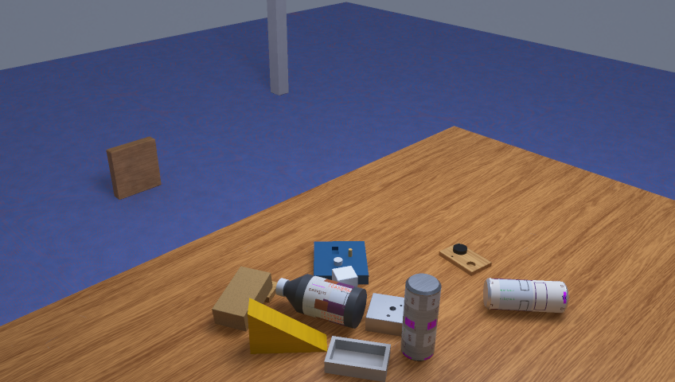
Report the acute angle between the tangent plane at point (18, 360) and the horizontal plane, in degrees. 0
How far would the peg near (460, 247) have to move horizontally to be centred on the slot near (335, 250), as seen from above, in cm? 24.5
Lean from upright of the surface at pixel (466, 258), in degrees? 86
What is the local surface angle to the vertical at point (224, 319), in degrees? 9
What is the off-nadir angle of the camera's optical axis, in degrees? 62
